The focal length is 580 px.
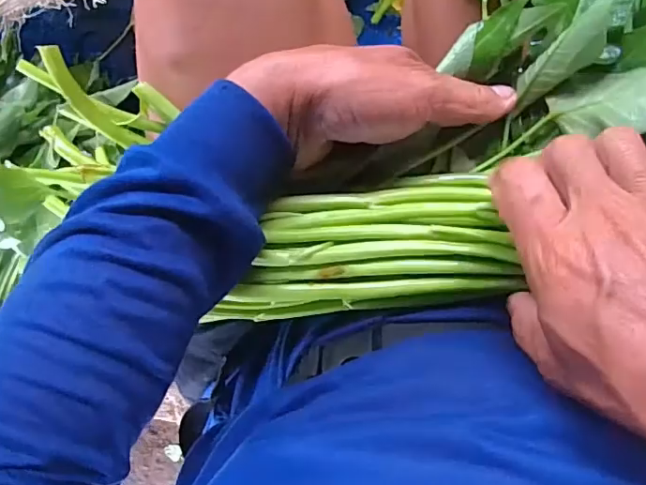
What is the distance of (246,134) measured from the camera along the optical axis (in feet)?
0.882

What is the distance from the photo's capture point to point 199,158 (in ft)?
0.853

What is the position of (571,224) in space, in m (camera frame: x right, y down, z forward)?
(0.104, -0.008, 0.229)

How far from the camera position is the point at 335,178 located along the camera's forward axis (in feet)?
1.137

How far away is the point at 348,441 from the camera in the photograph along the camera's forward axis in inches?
10.01

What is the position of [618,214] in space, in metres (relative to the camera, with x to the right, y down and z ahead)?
(0.125, -0.013, 0.223)

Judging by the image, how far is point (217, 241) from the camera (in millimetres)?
274

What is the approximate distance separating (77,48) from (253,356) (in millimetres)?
546

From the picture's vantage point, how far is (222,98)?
266mm

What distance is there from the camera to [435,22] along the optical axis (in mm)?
364

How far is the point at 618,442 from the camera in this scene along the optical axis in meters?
0.237

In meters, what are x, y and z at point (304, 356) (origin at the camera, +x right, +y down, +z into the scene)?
(-0.012, 0.067, 0.339)

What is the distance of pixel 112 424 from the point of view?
0.820ft
